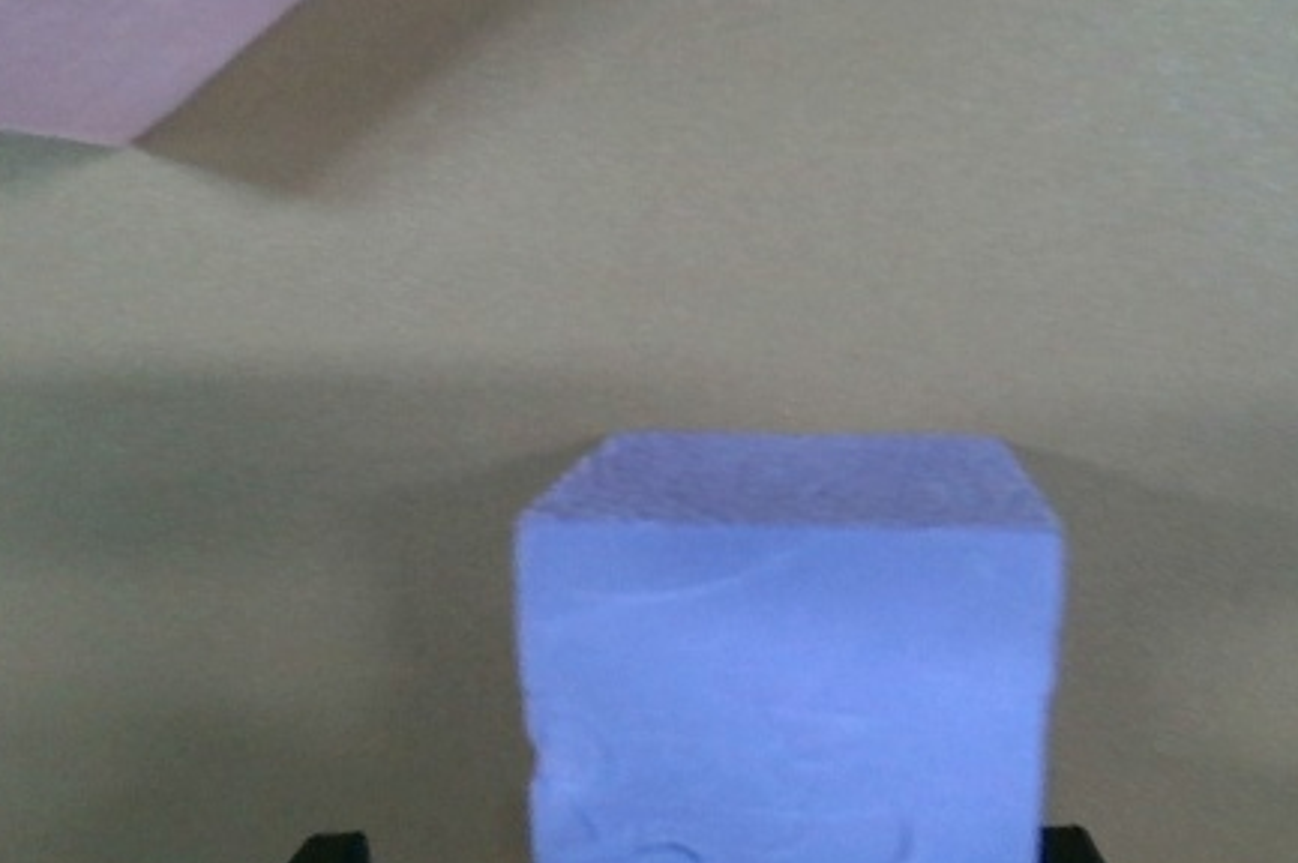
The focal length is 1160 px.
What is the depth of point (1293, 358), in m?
0.173
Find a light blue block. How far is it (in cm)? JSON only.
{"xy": [789, 639], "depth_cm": 12.2}
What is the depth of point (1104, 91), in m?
0.170
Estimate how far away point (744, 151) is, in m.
0.173
